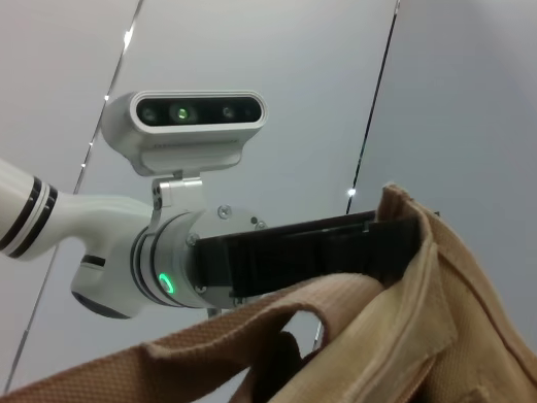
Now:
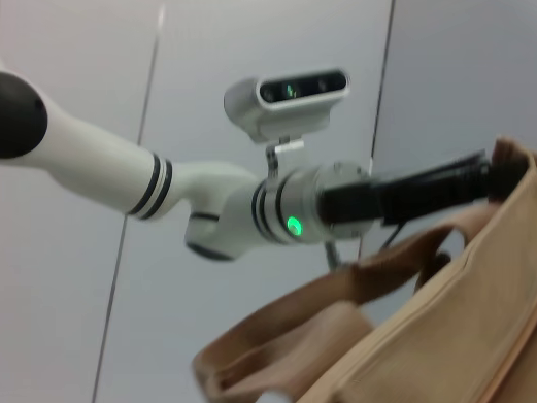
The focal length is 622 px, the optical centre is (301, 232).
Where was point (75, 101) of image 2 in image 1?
[18, 122]
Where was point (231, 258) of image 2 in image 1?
[124, 315]
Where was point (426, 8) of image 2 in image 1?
[419, 68]
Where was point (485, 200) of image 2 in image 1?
[367, 275]
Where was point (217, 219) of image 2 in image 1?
[103, 265]
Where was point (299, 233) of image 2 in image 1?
[172, 293]
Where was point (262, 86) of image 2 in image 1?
[140, 104]
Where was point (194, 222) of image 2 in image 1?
[84, 266]
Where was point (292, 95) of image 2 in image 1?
[185, 120]
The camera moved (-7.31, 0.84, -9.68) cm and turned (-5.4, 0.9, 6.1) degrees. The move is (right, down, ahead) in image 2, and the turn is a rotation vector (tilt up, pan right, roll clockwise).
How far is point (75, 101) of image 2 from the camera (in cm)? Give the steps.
Same point in image 1: (18, 122)
Lens distortion: small
With the camera's turn undone = (18, 122) rotated by (5.4, -0.9, -6.1) degrees = (-13, 92)
Disparity in x = -13 - 75 = -88 px
Pixels from centre = -13 - 301 = -314 px
Depth = (focal length * move right - pixels from centre * move ahead) / disparity = (622 * (-7.31) - (-314) * (-9.68)) / (-88) = (-4546.82 - 3039.52) / (-88) = -7586.34 / (-88) = 86.2 cm
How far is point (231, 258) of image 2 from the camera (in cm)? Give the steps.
Same point in image 1: (124, 315)
Lens distortion: small
With the camera's turn undone = (124, 315) rotated by (5.4, -0.9, -6.1) degrees = (122, 275)
Disparity in x = 122 - 231 = -109 px
Pixels from centre = 122 - 301 = -179 px
Depth = (focal length * move right - pixels from centre * move ahead) / disparity = (622 * (-7.31) - (-179) * (-9.68)) / (-109) = (-4546.82 - 1732.72) / (-109) = -6279.54 / (-109) = 57.6 cm
